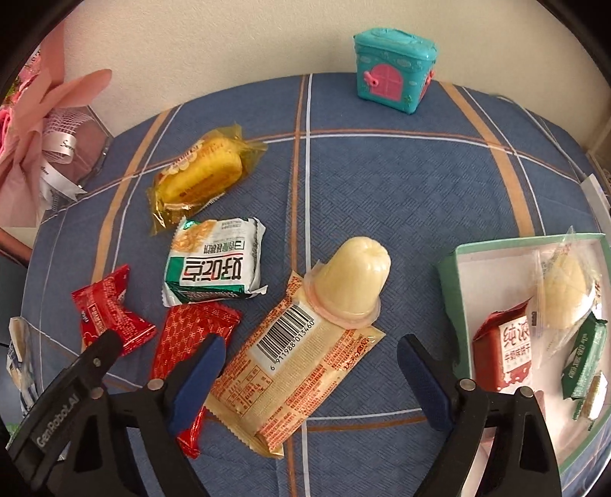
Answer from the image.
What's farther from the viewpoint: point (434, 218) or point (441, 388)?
I'd go with point (434, 218).
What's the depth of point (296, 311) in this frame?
Estimated at 126 millimeters.
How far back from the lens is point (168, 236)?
Depth: 177 millimeters.
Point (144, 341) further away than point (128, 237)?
No
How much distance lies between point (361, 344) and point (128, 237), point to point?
Just about 233 millimeters.
